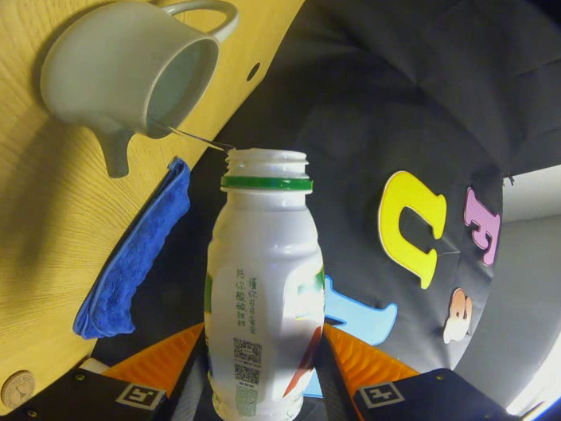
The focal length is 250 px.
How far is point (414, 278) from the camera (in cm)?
58.4
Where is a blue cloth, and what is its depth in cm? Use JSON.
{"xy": [103, 313], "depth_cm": 31.0}
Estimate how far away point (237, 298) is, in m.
0.09
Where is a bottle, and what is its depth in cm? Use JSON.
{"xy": [266, 270], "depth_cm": 8.4}
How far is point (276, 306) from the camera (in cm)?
8.4
